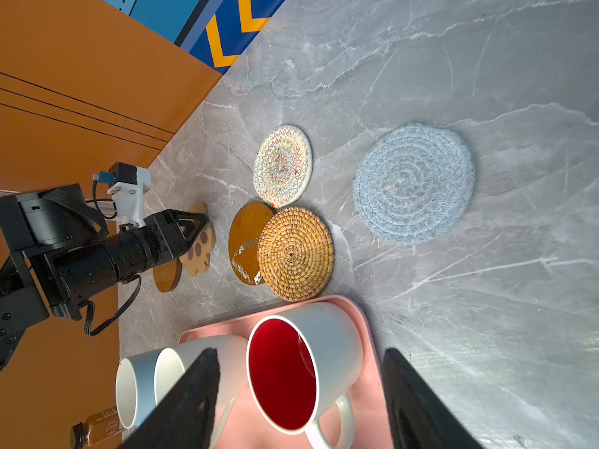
1. How far should the jaws open to grab the pale blue-grey woven round coaster at (413, 183)? A rough figure will do. Write numbers in words.
one hundred four millimetres
2. Which is further off, the round tan rattan coaster at (296, 256) or the pale blue-grey woven round coaster at (413, 183)?
the round tan rattan coaster
